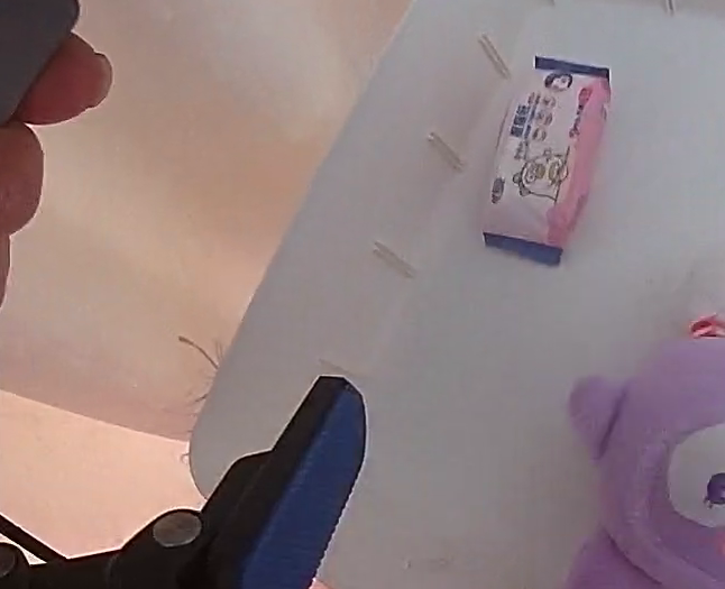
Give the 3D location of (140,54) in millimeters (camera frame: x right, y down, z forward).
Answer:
(-100, -97, 275)

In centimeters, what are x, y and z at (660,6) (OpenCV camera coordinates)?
(13.4, -13.4, 27.9)

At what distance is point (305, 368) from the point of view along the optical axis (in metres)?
0.286

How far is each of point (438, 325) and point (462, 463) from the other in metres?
0.061

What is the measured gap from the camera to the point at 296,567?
92 millimetres

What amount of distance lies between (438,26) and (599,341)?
153 mm

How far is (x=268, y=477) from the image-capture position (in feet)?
0.309

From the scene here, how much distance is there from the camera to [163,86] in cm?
28.8

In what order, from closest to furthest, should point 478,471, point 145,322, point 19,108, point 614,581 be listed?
1. point 19,108
2. point 614,581
3. point 478,471
4. point 145,322

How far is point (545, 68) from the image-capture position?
298 mm

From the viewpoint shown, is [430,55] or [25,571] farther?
[430,55]

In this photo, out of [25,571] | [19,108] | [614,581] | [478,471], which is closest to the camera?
[25,571]

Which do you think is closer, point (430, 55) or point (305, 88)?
point (430, 55)

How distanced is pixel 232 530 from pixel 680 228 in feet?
0.749

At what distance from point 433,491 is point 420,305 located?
8.2cm

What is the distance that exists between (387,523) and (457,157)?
167 mm

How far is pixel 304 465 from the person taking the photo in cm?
9.7

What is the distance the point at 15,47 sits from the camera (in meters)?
0.107

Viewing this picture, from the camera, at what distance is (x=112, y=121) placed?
27.9cm

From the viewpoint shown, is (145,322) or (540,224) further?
(145,322)

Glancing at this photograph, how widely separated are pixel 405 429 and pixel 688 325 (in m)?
0.125

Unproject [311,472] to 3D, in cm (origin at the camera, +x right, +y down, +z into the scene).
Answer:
(-0.8, 2.6, 9.8)

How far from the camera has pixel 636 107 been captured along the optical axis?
28.1 centimetres
